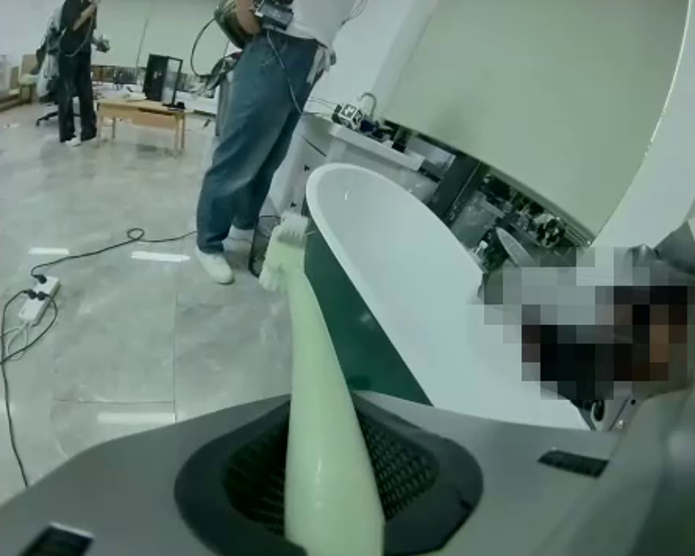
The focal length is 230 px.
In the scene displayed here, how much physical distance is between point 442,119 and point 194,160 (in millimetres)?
2234

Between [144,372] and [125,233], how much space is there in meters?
0.821

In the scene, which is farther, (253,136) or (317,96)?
(317,96)

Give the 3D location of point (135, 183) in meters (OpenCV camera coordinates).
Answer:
(-1.534, -0.684, 1.252)

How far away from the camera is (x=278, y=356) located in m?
0.878

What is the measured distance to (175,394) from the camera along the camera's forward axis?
0.594m

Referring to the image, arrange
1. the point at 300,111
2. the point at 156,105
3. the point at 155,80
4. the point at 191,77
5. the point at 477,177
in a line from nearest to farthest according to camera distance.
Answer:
the point at 300,111 < the point at 477,177 < the point at 156,105 < the point at 155,80 < the point at 191,77

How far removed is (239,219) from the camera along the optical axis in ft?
3.773

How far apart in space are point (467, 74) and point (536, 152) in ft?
2.026

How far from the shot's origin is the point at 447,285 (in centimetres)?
92.3

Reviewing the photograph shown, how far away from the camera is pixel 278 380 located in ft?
2.640

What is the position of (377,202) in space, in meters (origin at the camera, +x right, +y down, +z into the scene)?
(0.121, -0.304, 0.916)

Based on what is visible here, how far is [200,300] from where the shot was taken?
2.928ft

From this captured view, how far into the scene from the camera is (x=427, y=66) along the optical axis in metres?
1.161

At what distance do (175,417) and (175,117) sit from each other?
7.660 ft

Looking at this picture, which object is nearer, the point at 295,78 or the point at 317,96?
the point at 295,78

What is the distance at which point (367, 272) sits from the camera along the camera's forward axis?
96.9 centimetres

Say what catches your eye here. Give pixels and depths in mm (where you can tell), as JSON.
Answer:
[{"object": "bathtub", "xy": [400, 281], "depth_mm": 1016}, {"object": "handle", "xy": [328, 477]}]
